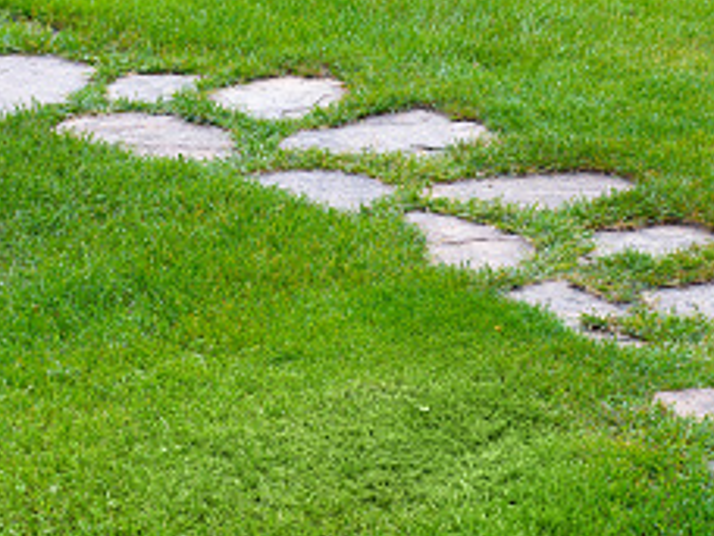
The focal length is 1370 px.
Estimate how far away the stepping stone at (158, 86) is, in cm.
467.6
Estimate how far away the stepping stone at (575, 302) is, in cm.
329.7
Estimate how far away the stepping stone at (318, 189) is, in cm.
389.5
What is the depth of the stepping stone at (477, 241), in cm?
357.2
